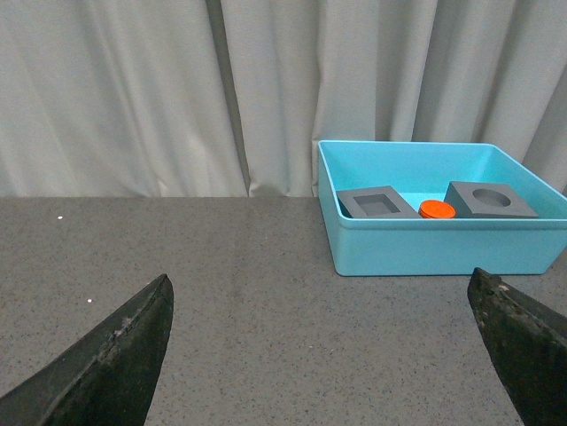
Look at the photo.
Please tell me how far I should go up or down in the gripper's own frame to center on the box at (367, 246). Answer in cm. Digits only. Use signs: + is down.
18.6
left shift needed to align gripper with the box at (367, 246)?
no
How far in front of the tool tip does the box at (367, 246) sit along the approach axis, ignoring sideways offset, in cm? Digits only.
29.0
